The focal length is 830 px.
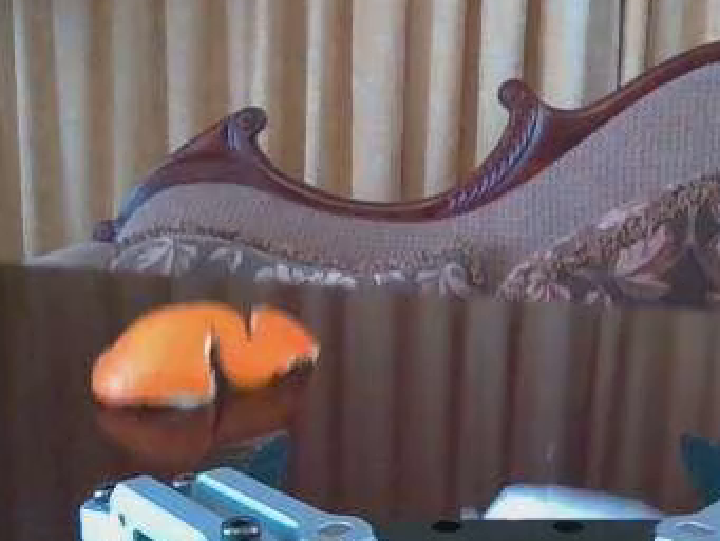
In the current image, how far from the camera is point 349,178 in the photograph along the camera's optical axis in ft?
7.61

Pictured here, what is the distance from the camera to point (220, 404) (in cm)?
35.2

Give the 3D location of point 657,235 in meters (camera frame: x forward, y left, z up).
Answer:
(1.362, -0.508, 0.060)

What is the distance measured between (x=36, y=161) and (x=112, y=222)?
2.494 feet

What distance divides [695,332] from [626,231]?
98.5cm

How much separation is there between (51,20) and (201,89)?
469 mm

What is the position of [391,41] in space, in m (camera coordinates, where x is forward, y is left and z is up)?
(2.184, -0.089, 0.609)

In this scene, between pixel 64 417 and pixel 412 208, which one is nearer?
pixel 64 417

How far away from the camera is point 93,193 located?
8.201 feet

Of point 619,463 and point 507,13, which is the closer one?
point 619,463

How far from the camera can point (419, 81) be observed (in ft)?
7.22

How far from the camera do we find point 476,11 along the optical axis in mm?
2127

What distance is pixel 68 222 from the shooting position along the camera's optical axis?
2518 millimetres

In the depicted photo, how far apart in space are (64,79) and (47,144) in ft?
0.64

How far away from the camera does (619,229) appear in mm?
1398

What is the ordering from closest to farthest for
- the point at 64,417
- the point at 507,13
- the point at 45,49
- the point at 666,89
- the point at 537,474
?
the point at 537,474
the point at 64,417
the point at 666,89
the point at 507,13
the point at 45,49

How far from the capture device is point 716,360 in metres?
0.41
